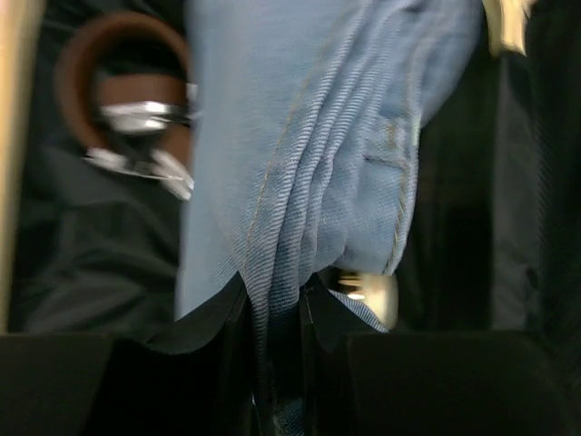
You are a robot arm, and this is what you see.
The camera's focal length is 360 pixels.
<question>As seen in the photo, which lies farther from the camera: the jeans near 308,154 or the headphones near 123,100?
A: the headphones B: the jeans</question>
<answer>A</answer>
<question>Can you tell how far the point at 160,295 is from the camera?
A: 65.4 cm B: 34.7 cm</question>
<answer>B</answer>
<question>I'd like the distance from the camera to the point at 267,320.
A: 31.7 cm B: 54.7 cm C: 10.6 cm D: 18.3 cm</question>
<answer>C</answer>
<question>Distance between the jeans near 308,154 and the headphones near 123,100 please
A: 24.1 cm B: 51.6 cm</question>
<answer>A</answer>
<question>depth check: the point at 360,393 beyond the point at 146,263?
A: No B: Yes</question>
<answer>A</answer>
